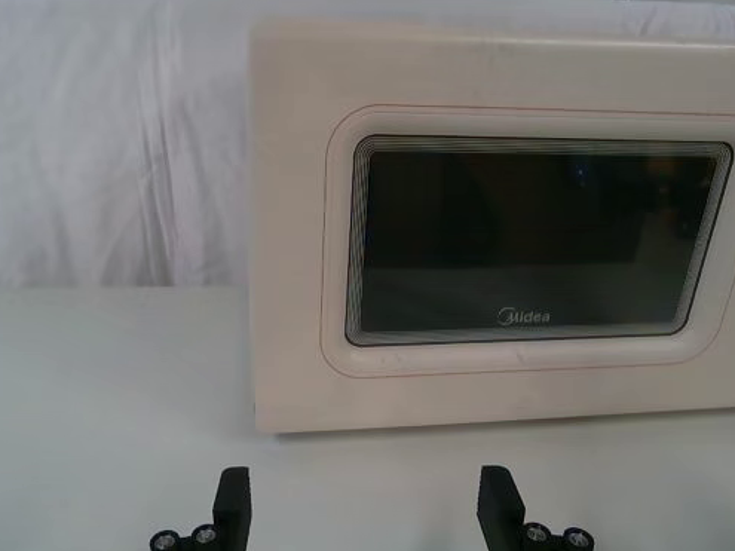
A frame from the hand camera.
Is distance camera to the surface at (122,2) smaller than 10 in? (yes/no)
No

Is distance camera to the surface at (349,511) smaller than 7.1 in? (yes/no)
No

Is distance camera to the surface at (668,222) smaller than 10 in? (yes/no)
No

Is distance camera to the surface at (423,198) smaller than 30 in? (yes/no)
Yes

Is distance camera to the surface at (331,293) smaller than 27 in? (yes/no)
Yes

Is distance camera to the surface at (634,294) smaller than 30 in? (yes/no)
Yes

